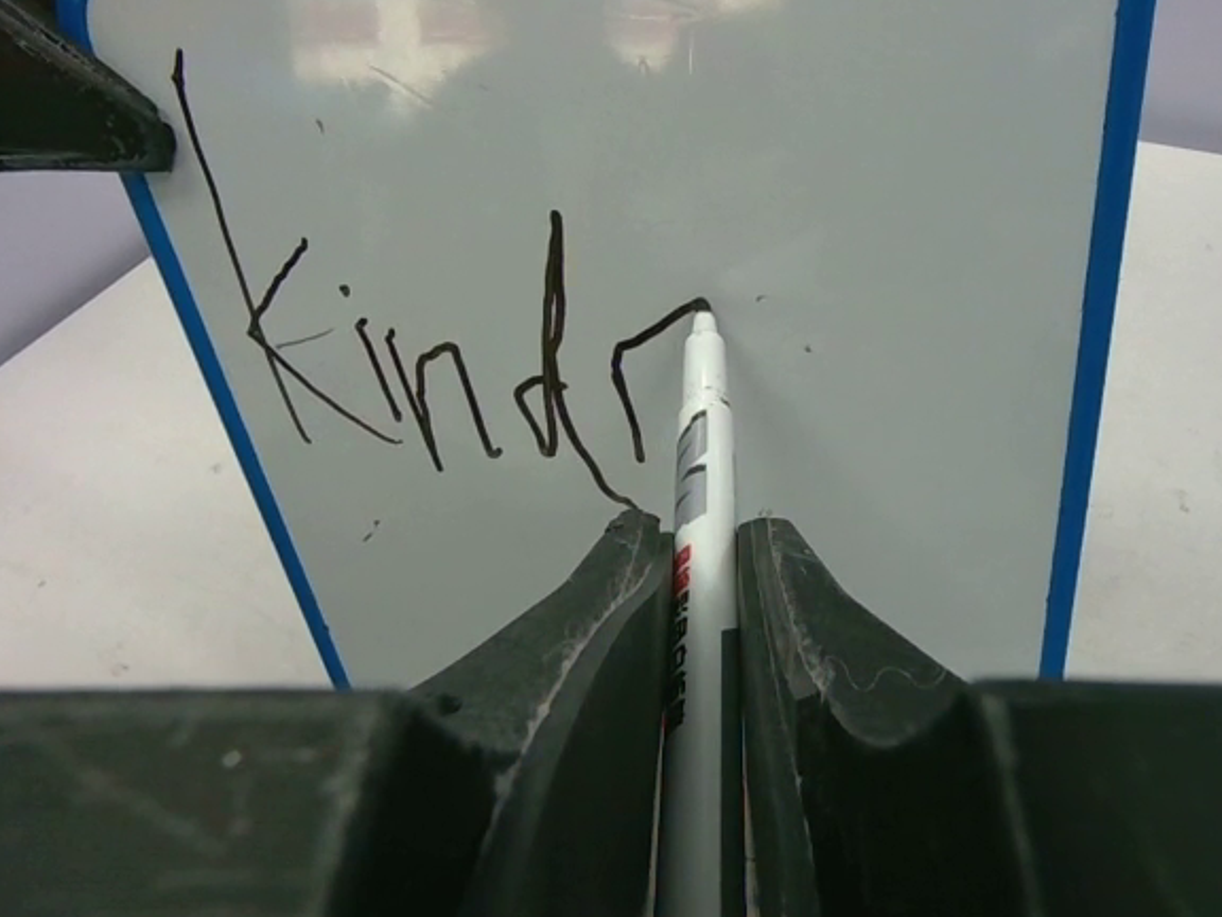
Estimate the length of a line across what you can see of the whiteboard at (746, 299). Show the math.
Physical span ≈ 21.2 cm
Opposite edges: (175, 299), (1112, 299)
Span in the image = 1112 - 175 = 937 px
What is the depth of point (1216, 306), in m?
0.48
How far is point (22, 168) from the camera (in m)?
0.20
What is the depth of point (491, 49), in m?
0.18
